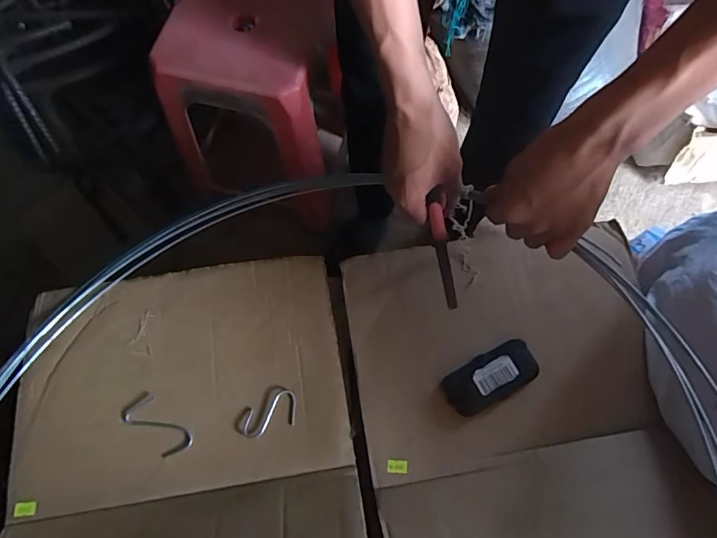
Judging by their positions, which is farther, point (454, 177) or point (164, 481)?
point (164, 481)

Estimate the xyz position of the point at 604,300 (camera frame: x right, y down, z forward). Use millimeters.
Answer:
(307, 39, 567)

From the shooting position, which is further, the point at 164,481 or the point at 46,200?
the point at 46,200

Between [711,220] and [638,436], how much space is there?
0.27 meters

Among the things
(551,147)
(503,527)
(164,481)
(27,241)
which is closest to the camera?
(551,147)

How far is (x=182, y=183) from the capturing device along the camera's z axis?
41.70 inches

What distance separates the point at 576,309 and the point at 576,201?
23.0cm

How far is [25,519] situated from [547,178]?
61.7cm

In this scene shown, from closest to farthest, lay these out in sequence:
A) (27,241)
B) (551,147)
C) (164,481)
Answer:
(551,147) → (164,481) → (27,241)

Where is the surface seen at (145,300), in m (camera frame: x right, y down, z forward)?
(-0.263, 0.038, 0.558)

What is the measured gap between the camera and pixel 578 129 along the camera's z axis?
351 millimetres

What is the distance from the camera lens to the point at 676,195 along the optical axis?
3.839 ft

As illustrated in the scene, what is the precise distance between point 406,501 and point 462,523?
58 mm

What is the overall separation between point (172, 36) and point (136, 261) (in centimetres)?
39.4

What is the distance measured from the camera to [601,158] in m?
0.36

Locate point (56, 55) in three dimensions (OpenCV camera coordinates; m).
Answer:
(-0.542, -0.383, 0.814)

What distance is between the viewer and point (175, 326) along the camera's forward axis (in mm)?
543

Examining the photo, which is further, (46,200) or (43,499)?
(46,200)

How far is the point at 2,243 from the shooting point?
113.3 cm

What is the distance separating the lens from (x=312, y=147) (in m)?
0.83

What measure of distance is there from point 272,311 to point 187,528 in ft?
0.79

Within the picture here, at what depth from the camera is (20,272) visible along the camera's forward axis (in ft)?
3.77

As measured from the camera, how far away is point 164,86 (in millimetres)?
731
